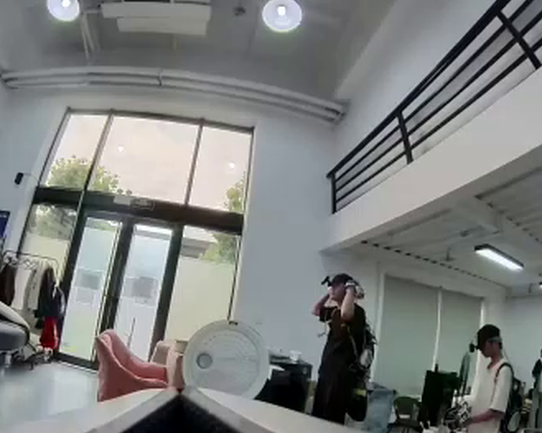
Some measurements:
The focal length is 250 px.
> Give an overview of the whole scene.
This is a tall, white-walled indoor space with large windows and glass doors on the left and a railed upper level on the right. Two people wearing headgear stand on the right, one in dark clothes with both hands raised to their head and the other in a light top. A pink armchair and a round white object are near the middle, with a clothes rack at the far left.
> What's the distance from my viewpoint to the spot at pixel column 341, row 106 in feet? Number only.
14.9
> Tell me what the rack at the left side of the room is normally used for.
It is normally used for hanging clothes.
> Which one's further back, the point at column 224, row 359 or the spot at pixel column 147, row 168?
spot at pixel column 147, row 168
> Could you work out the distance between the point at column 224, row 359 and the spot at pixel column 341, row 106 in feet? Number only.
15.6
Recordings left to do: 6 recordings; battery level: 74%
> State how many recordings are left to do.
There are 6 recordings left to do.
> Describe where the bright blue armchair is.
The armchair is pink rather than blue, and it stands near the glass doors beside a round white object.
